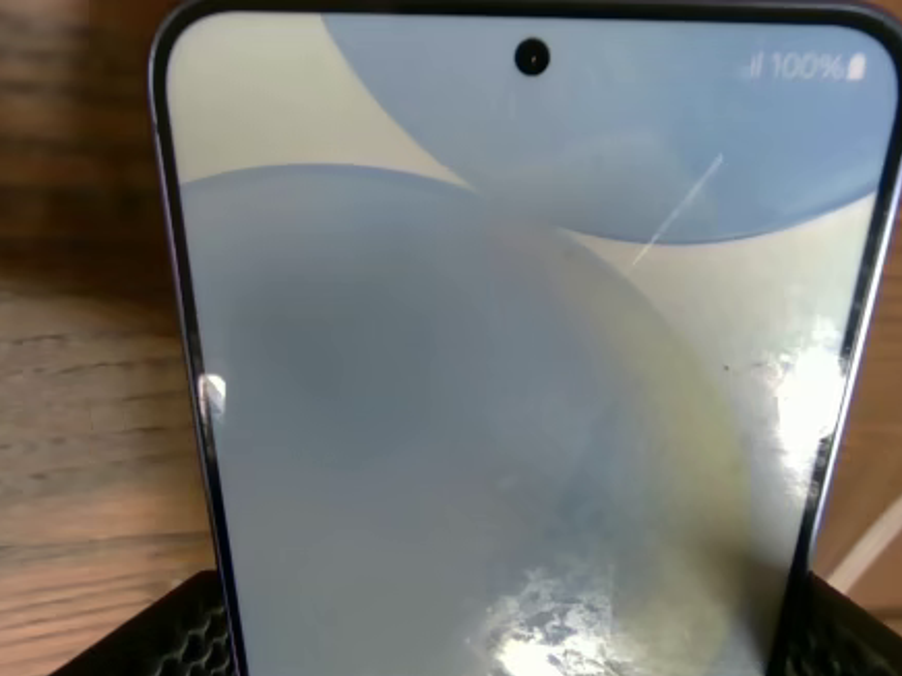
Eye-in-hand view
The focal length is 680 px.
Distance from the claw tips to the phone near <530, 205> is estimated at 2 inches.
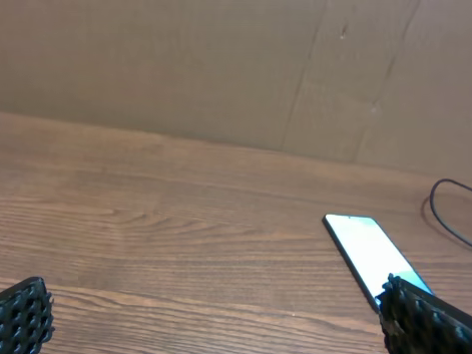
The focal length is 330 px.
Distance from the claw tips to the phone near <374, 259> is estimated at 14 inches.
